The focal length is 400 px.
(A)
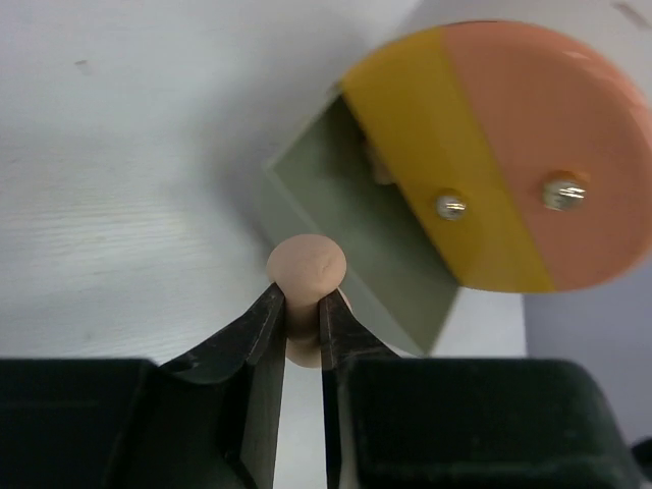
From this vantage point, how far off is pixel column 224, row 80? Roughly 323 mm.
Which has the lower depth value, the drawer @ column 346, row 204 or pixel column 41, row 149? Pixel column 41, row 149 is nearer.
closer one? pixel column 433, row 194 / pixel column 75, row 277 Closer: pixel column 75, row 277
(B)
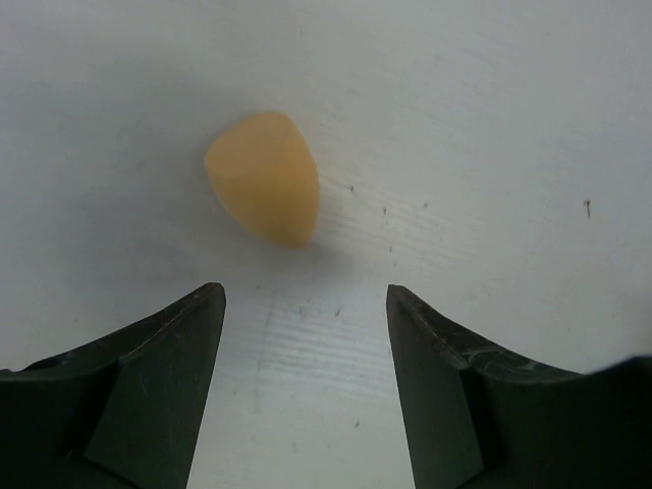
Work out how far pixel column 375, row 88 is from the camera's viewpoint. The camera is 179 mm from pixel column 375, row 88.
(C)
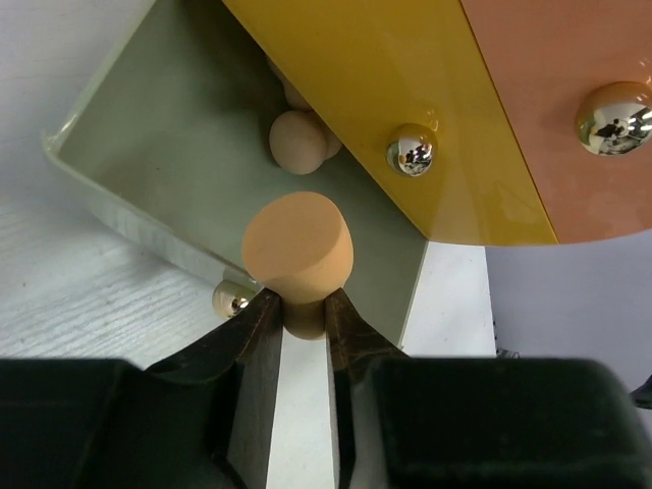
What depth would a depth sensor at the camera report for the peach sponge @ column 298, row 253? I'd say 129 mm.
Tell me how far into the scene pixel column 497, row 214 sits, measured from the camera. Maybe 214 mm.
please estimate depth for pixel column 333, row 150 Maybe 259 mm.
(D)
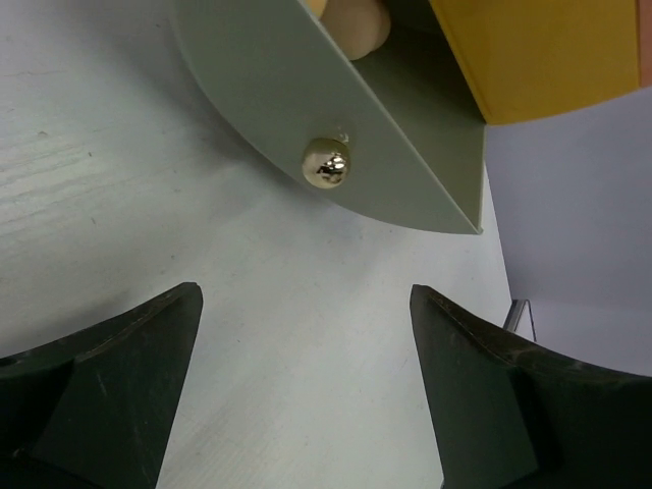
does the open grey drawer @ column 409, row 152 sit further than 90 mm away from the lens Yes.
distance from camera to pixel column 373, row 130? It's 168 mm away.
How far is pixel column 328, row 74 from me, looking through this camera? Depth: 145 mm.
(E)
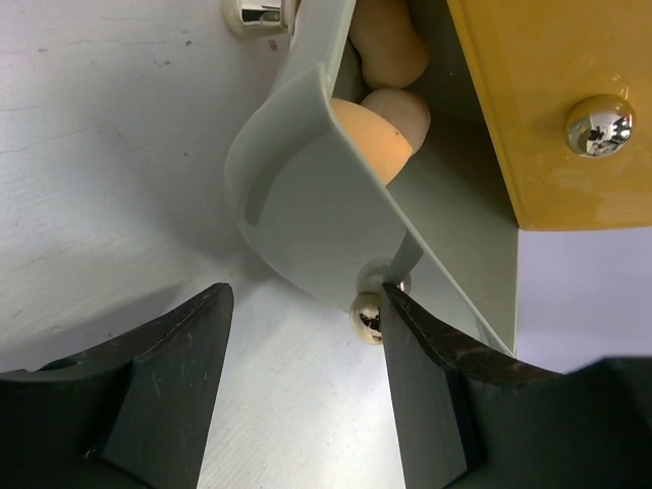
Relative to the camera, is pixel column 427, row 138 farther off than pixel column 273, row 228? Yes.
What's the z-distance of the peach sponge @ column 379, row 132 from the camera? That's 126 mm.
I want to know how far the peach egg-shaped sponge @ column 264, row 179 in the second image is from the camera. Roughly 142 mm.
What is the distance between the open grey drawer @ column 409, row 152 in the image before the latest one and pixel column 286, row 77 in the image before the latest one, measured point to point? approx 63 mm
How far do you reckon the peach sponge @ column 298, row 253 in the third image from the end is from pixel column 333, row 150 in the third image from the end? Close to 146 mm.
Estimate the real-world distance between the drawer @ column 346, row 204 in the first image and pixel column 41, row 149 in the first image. The distance is about 243 mm.
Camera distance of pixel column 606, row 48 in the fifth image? About 129 mm from the camera.
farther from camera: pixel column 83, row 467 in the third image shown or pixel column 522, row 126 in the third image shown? Pixel column 522, row 126 in the third image shown is further away.
